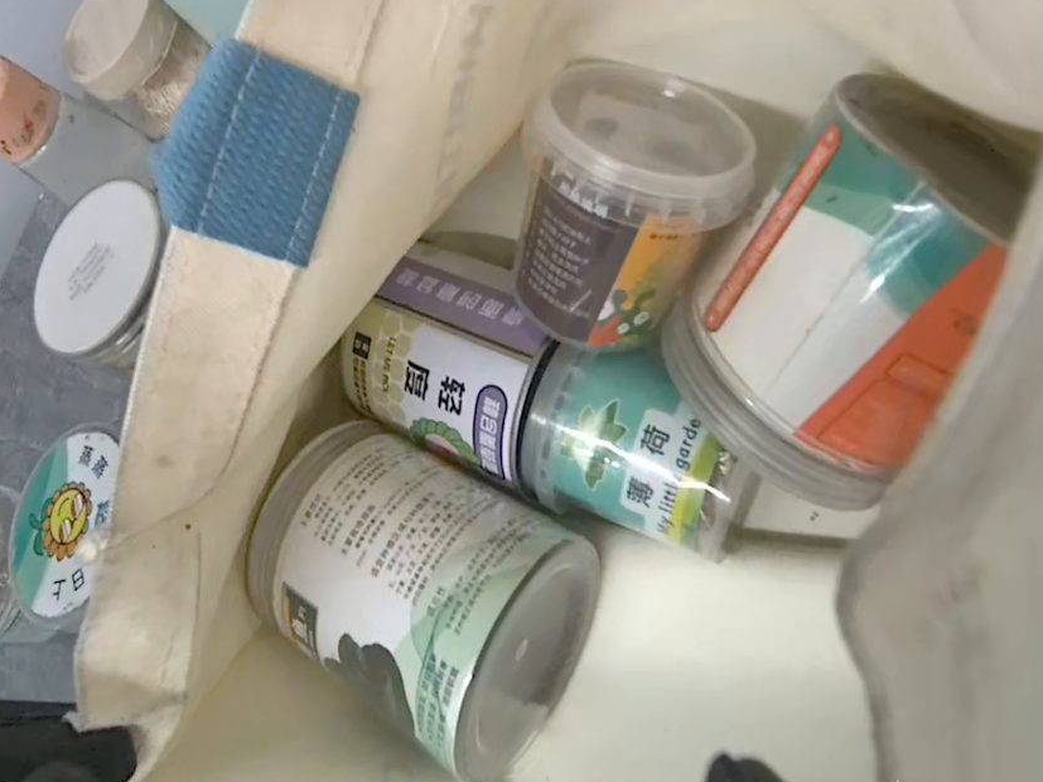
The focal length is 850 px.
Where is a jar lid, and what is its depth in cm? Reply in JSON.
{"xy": [97, 270], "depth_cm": 39.1}
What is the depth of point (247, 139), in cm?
19.9
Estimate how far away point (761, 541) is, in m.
0.279
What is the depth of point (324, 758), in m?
0.281
